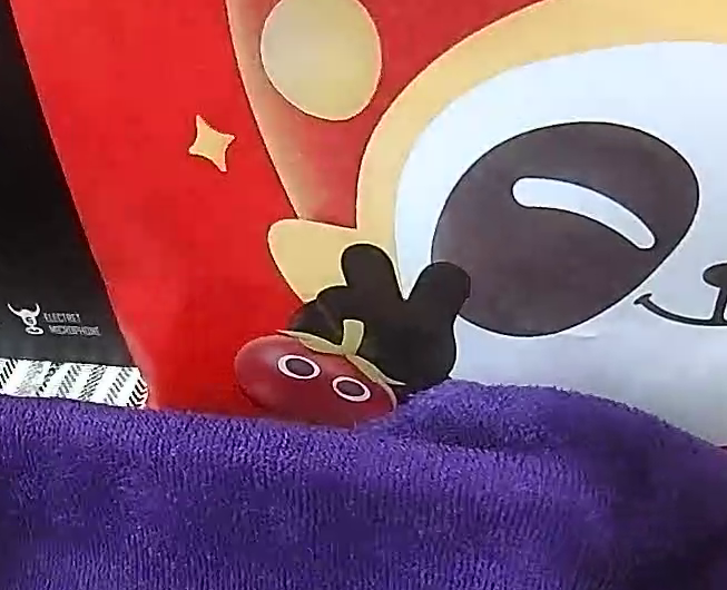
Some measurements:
From the surface at (339,206) to the surface at (31,458) it is 73 mm.
Seen from the camera, the surface at (603,320) lies at a depth of 108 mm.
The camera sees the surface at (115,106) at a depth of 104 mm.
The camera's distance to the surface at (685,144) comes out to 88 mm.
The camera's distance to the surface at (31,458) comes out to 116 mm.
Along the camera's viewing axis, the surface at (339,206) is 106 mm out.
